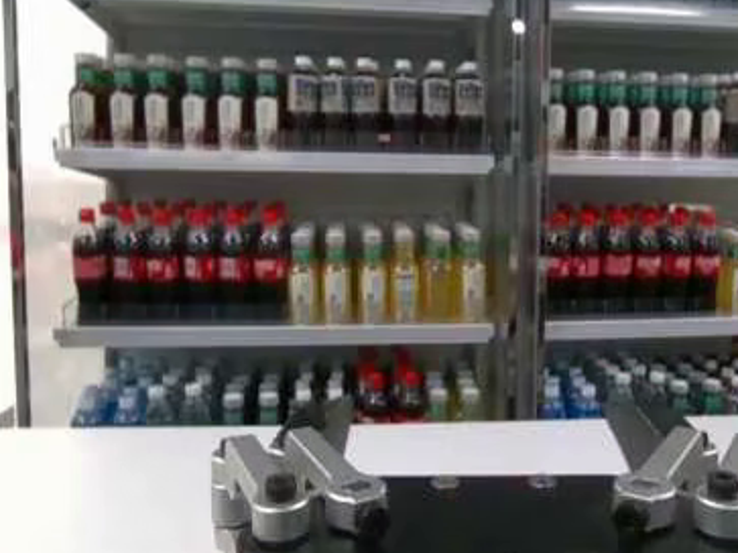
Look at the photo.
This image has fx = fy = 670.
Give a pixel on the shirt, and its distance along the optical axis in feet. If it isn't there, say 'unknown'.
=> unknown
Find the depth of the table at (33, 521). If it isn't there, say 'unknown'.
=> 1.6 feet.
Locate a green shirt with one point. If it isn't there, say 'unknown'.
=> unknown
